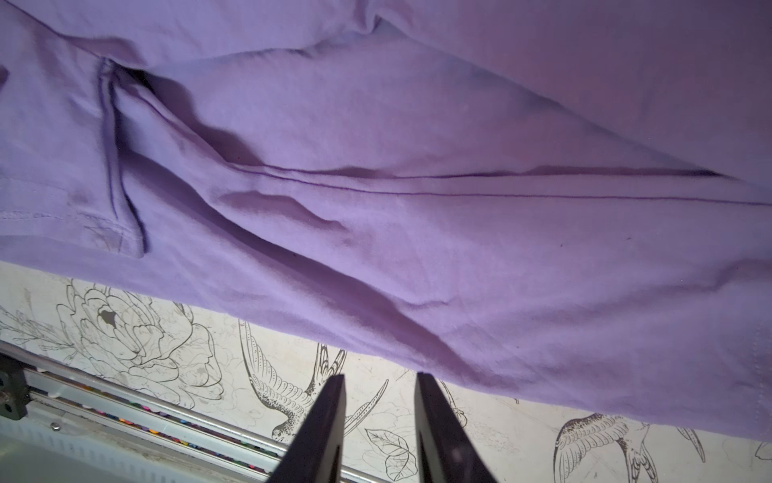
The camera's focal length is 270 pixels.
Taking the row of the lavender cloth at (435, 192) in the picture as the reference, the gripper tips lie below it.
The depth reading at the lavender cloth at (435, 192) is 14.7 centimeters.
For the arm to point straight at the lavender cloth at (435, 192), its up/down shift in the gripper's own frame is 4.2 centimeters up.
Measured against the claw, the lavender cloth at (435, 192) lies right.
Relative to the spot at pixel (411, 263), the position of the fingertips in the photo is lower.
